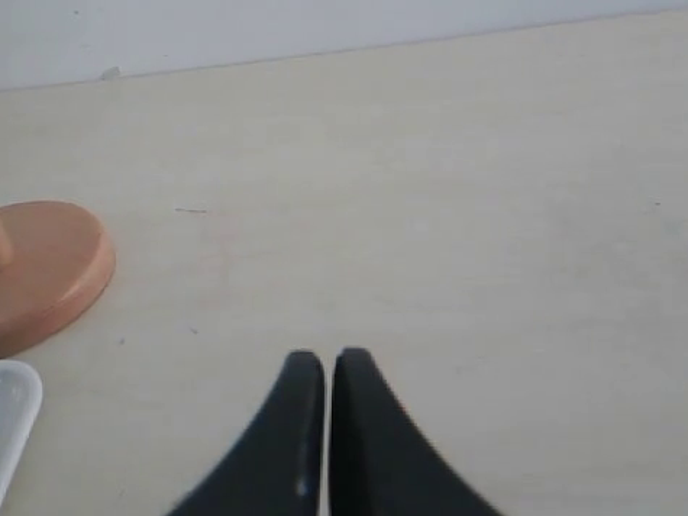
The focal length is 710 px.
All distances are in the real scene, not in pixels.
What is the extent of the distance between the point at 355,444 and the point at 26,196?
0.489 metres

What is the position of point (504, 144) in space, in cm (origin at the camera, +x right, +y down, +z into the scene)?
(11.2, -7.9, 49.4)

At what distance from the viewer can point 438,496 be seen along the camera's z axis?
3.05 inches

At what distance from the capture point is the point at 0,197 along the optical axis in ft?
1.699

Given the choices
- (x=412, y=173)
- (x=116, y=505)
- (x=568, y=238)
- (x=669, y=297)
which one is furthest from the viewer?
(x=412, y=173)

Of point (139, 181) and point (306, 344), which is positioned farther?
point (139, 181)

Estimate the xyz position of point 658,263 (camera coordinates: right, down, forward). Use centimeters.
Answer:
(16.6, 0.2, 38.4)

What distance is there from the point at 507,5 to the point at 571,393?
0.410 m

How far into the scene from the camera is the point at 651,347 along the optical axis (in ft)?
1.118

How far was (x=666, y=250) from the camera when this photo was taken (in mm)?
391

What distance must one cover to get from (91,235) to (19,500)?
16.3 cm

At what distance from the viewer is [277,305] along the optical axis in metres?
0.394

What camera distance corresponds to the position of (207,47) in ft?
2.097

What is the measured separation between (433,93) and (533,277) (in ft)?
0.755

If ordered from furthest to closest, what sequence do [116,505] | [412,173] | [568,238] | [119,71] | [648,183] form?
[119,71] > [412,173] > [648,183] > [568,238] > [116,505]

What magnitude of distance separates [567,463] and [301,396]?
232 mm

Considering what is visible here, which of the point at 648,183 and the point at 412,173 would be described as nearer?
the point at 648,183

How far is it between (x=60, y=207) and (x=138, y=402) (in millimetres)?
169

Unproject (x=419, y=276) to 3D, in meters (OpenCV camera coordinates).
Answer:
(0.042, 0.010, 0.399)

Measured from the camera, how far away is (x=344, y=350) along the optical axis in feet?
1.170

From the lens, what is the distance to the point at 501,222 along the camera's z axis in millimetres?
426

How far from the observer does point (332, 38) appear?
2.089 ft

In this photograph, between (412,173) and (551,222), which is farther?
(412,173)
